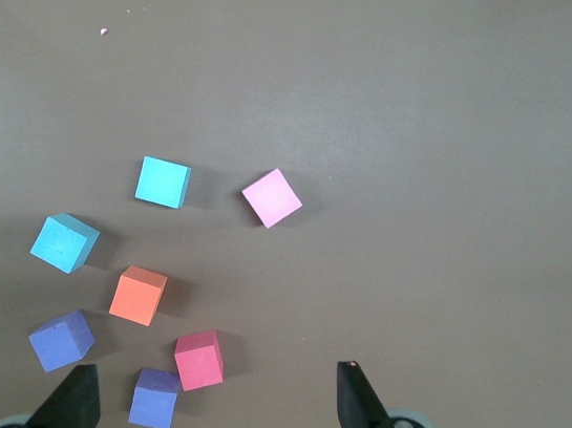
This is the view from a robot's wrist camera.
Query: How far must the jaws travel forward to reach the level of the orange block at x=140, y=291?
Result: 15.7 inches
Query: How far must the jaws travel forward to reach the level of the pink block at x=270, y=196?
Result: 15.9 inches
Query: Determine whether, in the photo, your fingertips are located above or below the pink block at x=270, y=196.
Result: below
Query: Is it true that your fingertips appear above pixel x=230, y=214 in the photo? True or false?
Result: false
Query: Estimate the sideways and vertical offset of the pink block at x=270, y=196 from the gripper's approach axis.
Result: right: 1.9 inches and up: 1.8 inches
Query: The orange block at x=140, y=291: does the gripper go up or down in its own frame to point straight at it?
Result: down
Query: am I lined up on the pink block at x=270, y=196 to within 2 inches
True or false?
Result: false
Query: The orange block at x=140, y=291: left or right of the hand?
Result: left
